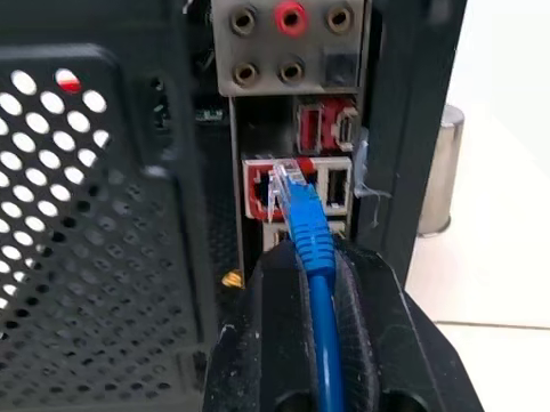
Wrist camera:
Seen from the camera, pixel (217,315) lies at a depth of 168mm.
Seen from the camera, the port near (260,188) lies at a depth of 138mm.
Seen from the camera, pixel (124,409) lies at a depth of 192mm.
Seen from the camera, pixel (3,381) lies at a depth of 174mm.
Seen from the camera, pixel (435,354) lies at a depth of 63mm.
